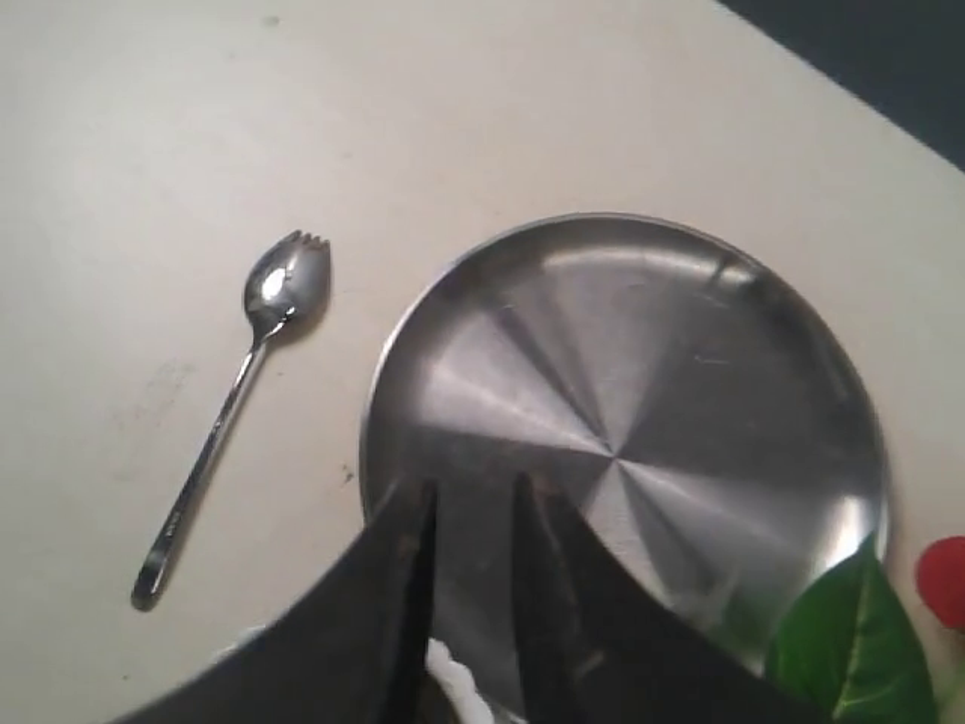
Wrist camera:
Prompt: How far are the fingers' ends from the green leaf at (x=852, y=641) (centimetres)? Number only.
Response: 26

